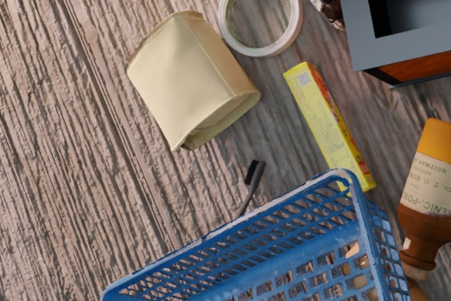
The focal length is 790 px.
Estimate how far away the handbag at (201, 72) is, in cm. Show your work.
Edge pixels: (151, 30), (222, 131)
Actual span: about 13.2 cm
Span in pixels = sqrt((222 - 151)^2 + (131 - 30)^2) = 123 px
Depth = focal length * actual span / span in pixels = 790 * 13.2 / 123 = 84.8 cm
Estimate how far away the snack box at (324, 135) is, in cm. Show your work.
Edge pixels: (300, 62), (366, 192)
Actual span: about 15.2 cm
Span in pixels = sqrt((366 - 300)^2 + (192 - 62)^2) = 146 px
Depth = focal length * actual span / span in pixels = 790 * 15.2 / 146 = 82.2 cm
